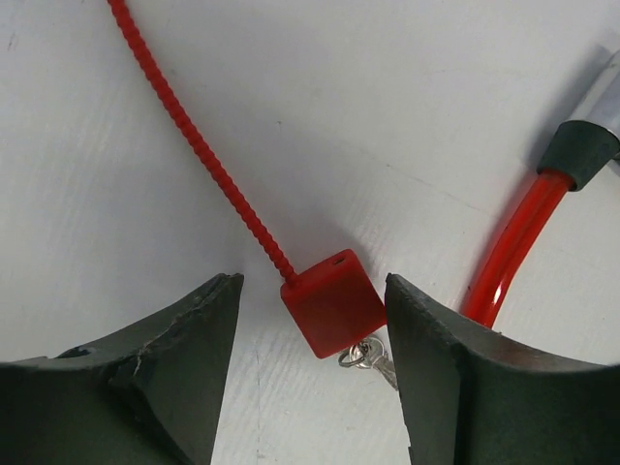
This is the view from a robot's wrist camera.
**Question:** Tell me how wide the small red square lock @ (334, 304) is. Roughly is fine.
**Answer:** 3 centimetres.

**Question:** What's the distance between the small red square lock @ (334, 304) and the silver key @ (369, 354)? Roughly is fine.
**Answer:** 4 centimetres.

